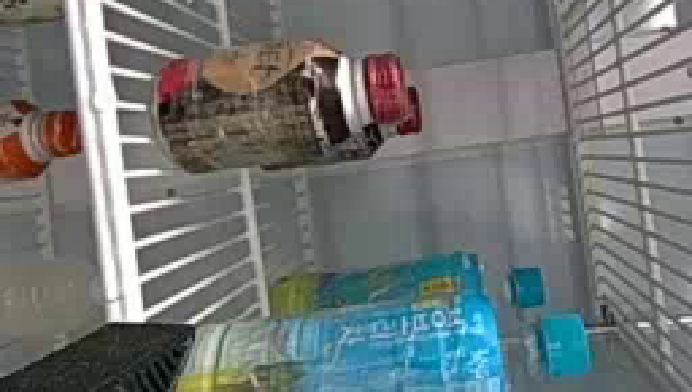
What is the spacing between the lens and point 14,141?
481mm

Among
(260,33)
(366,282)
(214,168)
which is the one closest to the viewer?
(214,168)

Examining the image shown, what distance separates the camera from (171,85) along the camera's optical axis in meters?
0.313

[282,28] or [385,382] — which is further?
[282,28]

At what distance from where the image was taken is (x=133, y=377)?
14.4 cm

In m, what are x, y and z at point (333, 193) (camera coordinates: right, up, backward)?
(-0.011, 0.004, -0.620)

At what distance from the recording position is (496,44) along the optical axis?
574 mm

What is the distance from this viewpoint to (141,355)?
5.92 inches

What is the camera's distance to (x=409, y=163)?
0.602 m

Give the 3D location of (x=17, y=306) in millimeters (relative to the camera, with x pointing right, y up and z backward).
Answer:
(-254, -85, -493)

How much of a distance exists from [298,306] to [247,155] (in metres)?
0.165

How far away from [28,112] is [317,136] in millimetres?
306

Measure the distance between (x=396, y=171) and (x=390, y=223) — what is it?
0.054 metres

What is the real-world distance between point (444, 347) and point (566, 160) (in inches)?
14.05

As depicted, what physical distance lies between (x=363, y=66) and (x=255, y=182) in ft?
0.749

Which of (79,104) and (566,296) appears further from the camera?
(566,296)

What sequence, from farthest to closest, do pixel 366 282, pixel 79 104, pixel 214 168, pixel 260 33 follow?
pixel 260 33 → pixel 366 282 → pixel 214 168 → pixel 79 104

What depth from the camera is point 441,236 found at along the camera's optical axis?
23.78 inches

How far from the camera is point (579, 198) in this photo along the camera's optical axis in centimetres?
56.2

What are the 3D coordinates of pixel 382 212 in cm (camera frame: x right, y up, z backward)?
(4.0, -1.6, -61.3)

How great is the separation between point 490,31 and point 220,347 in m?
0.413

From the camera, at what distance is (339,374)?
0.290 metres

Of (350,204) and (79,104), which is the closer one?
(79,104)
